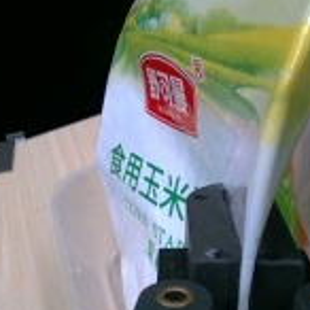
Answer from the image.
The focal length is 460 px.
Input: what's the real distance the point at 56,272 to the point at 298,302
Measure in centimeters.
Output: Estimated: 33.4 cm.
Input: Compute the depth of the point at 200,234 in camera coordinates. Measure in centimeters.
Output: 8.4 cm from the camera.
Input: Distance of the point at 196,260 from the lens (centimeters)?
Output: Its depth is about 7.5 cm.
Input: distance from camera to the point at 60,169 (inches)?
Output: 18.2 in.
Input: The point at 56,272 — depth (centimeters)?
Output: Roughly 37.6 cm from the viewpoint.
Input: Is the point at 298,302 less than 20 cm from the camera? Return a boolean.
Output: True
